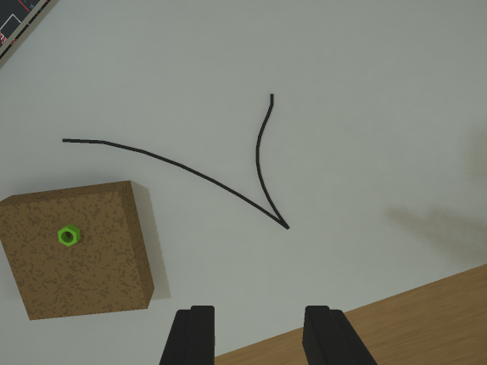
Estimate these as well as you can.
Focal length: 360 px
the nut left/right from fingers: Left by 15 cm.
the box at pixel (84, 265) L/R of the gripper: Left.
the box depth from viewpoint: 34 cm.
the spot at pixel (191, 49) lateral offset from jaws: Left by 3 cm.
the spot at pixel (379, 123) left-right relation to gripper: Right.
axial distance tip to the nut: 21 cm.
